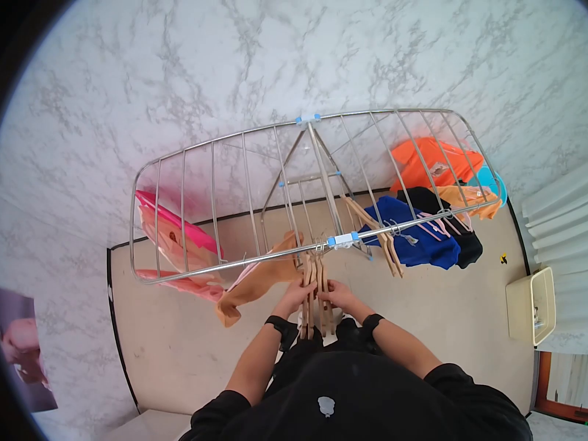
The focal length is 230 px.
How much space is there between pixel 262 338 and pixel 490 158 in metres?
2.038

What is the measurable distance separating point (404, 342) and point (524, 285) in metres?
1.713

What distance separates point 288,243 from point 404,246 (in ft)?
2.027

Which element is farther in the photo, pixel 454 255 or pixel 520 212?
pixel 520 212

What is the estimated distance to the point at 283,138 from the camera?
0.898m

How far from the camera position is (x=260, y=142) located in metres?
0.901

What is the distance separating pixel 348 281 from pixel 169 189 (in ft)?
3.960

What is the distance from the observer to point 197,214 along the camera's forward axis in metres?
1.352

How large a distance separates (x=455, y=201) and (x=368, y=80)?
0.636 meters

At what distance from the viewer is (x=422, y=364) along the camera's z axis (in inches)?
11.36

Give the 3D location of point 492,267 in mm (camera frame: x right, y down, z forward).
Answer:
(1759, 395, 1415)

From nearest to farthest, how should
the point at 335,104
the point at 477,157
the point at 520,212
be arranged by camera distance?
the point at 335,104 → the point at 477,157 → the point at 520,212

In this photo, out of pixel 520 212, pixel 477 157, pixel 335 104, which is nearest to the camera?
pixel 335 104

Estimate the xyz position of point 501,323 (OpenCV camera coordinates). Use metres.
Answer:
(1.734, 0.855, 1.146)

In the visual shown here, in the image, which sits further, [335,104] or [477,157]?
[477,157]

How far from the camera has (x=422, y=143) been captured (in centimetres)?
91.3

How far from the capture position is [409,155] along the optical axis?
39.94 inches

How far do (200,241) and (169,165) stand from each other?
37.0 cm

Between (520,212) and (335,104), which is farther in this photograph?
(520,212)

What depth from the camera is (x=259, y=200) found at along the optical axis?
1.434 metres

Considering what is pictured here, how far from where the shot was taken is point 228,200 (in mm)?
1317

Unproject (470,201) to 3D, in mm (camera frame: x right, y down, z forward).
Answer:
(827, -107, 835)

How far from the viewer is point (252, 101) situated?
680 mm
